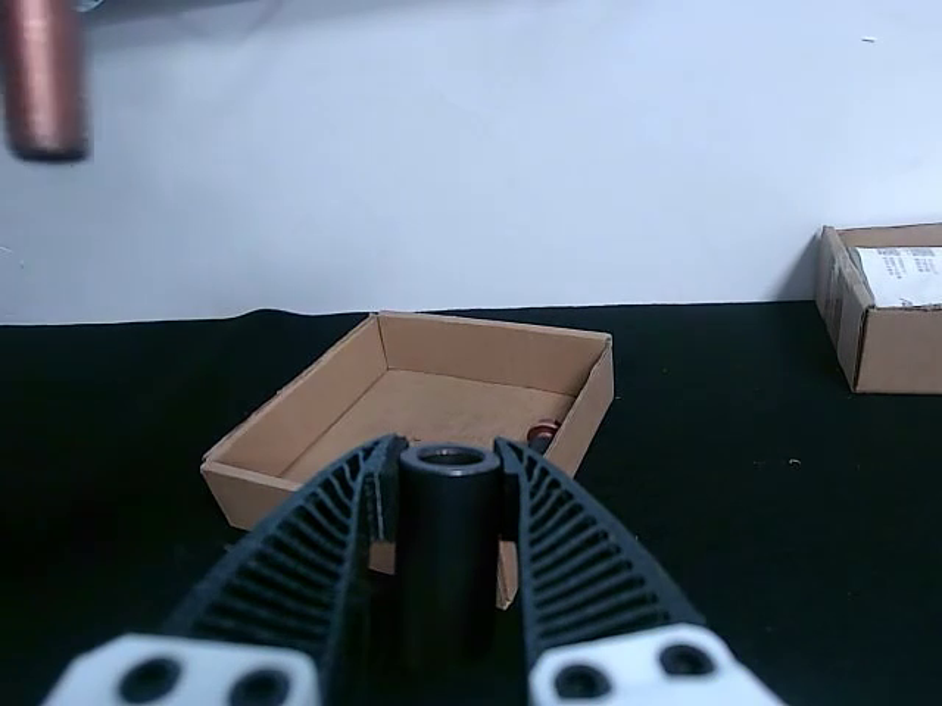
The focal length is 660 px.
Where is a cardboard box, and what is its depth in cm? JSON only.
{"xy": [331, 399], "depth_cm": 39.6}
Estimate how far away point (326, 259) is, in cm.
52.4
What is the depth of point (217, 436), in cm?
41.4
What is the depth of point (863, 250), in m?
0.41
